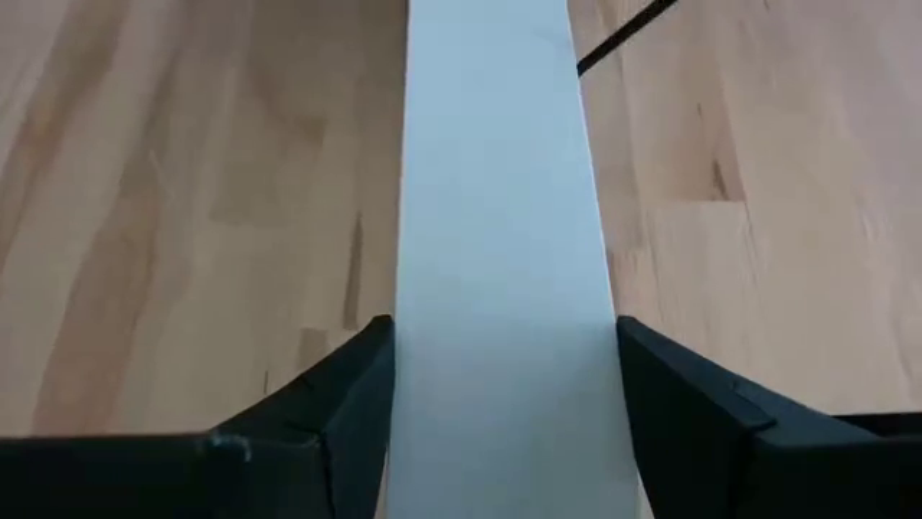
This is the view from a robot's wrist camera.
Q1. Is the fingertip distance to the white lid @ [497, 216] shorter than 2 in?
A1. yep

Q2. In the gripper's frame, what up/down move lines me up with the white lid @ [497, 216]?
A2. up 1.0 in

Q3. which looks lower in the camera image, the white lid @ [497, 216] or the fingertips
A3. the fingertips

